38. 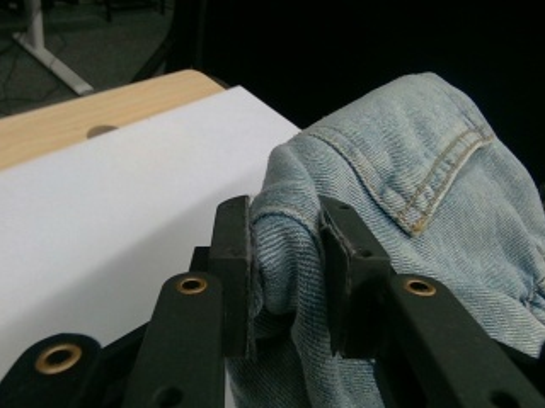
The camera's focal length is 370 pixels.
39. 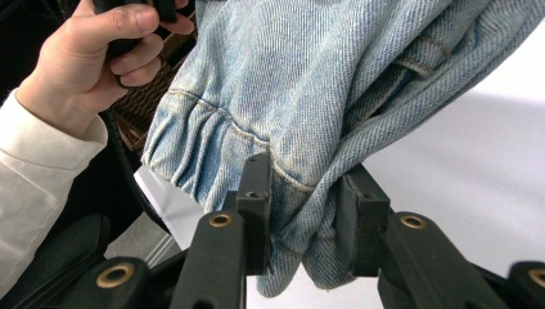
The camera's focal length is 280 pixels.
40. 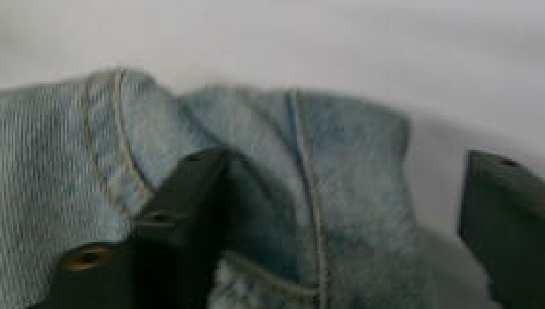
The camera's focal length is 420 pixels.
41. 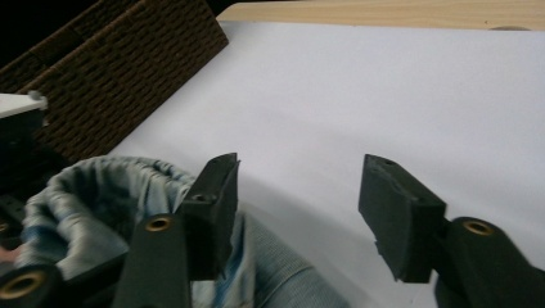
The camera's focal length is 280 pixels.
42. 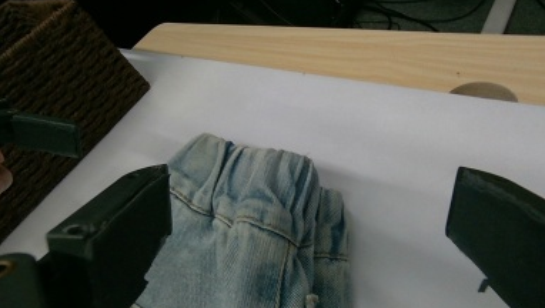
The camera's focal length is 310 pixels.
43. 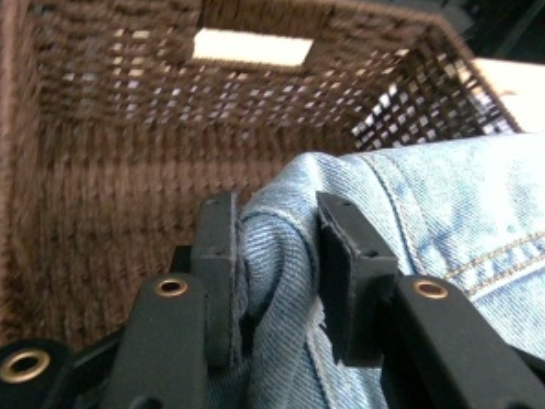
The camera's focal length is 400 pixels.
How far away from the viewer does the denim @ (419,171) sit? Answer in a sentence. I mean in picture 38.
The estimated depth of the denim @ (419,171) from the camera is 14.1 cm.
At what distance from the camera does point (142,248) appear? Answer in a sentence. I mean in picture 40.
As far as I can tell, point (142,248) is 6.9 cm from the camera.
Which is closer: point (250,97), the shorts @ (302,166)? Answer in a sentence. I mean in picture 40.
For point (250,97) versus the shorts @ (302,166), closer to the camera is the shorts @ (302,166).
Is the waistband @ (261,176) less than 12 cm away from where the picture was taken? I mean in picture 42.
No.
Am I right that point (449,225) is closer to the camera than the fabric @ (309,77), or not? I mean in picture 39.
No.
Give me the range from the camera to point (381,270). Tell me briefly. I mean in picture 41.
The z-distance from the camera to point (381,270) is 17.0 cm.
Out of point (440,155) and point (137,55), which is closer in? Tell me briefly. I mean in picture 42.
Depth-wise, of point (440,155) and point (137,55), the nearer is point (440,155).
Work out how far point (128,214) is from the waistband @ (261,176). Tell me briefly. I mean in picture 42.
Between point (128,214) and the waistband @ (261,176), the distance is 9.9 cm.
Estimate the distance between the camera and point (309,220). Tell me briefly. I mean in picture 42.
The depth at point (309,220) is 16.4 cm.
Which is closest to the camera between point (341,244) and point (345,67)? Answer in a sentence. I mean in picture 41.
Looking at point (341,244) and point (345,67), what sits nearer the lens is point (341,244).
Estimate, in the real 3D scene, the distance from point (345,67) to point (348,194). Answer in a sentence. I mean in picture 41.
Measured in 3D, the distance from point (345,67) to point (348,194) is 15.8 cm.
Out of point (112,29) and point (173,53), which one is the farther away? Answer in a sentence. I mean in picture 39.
In terms of distance to the camera, between point (112,29) and point (173,53) the larger belongs to point (173,53).
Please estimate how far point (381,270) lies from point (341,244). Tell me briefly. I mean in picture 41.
distance from point (381,270) to point (341,244) is roughly 2.9 cm
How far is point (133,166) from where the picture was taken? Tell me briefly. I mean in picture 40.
The z-distance from the camera to point (133,166) is 11.9 cm.
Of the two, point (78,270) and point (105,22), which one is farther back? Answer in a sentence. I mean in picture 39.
Of point (78,270) and point (105,22), the more distant from the viewpoint is point (78,270).
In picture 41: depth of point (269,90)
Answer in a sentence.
Seen from the camera, point (269,90) lies at a depth of 33.6 cm.
